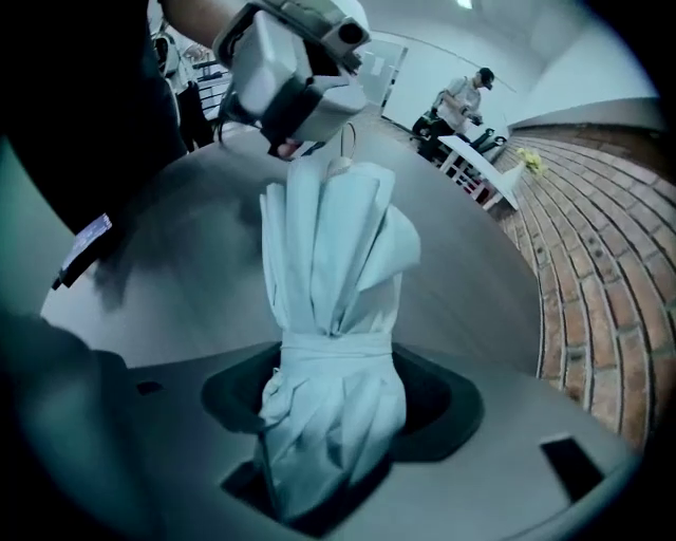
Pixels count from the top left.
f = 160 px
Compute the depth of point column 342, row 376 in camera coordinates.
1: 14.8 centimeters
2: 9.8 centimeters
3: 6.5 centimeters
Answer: 3
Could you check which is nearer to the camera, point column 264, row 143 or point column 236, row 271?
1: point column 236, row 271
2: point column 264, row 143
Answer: 1
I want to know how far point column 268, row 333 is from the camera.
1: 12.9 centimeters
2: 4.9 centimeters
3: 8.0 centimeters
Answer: 1
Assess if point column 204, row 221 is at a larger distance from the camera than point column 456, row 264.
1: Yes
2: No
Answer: 2
